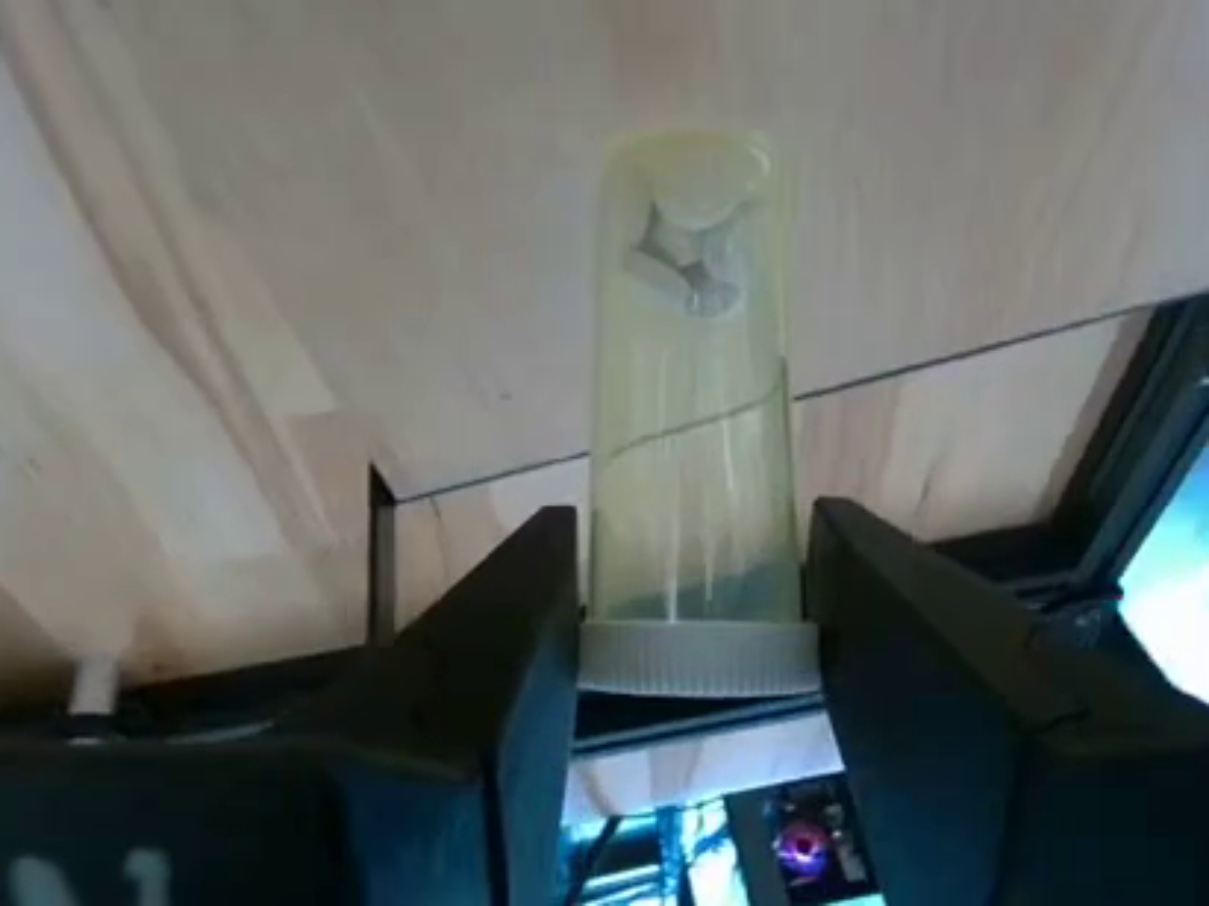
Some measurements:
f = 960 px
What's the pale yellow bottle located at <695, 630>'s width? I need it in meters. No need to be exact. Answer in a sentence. The estimated width of the pale yellow bottle located at <695, 630> is 0.02 m.
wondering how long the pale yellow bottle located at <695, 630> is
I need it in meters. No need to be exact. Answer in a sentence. From one end to the other, the pale yellow bottle located at <695, 630> is roughly 0.06 m.
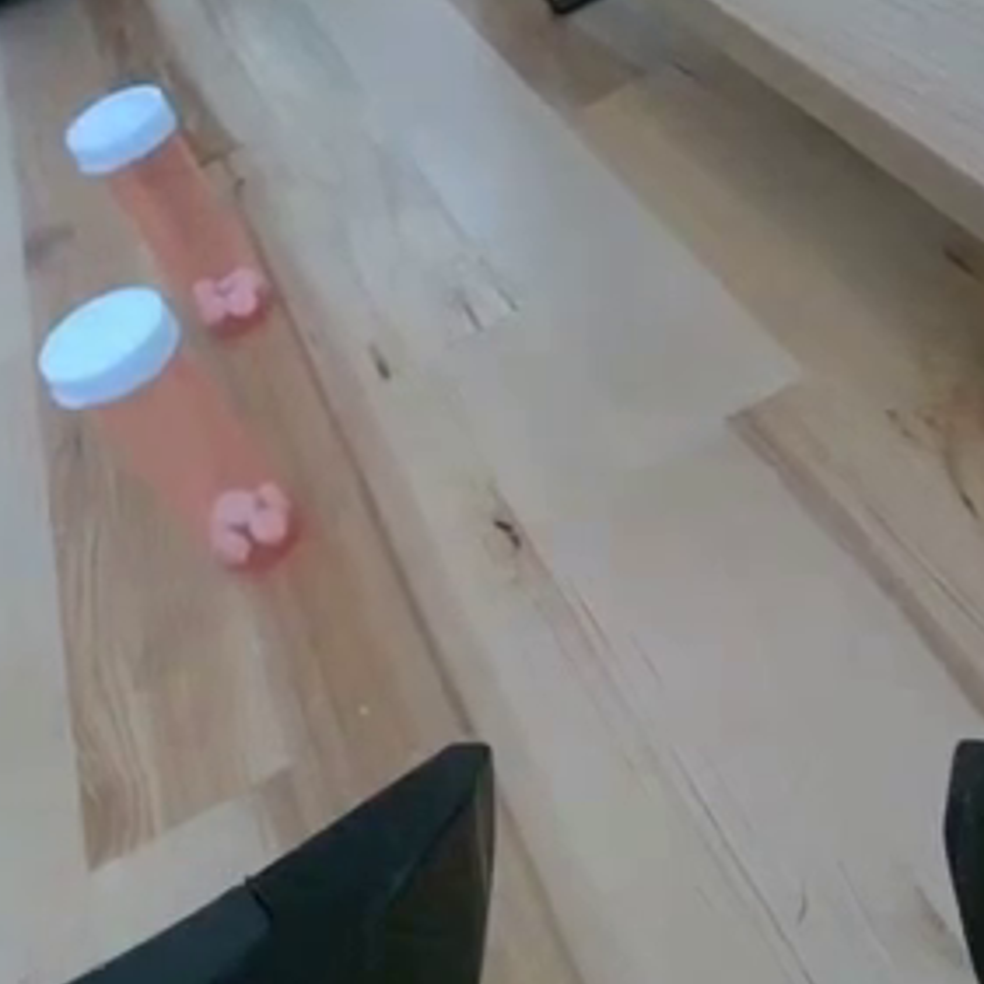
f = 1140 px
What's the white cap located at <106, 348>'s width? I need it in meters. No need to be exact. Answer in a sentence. The estimated width of the white cap located at <106, 348> is 0.03 m.
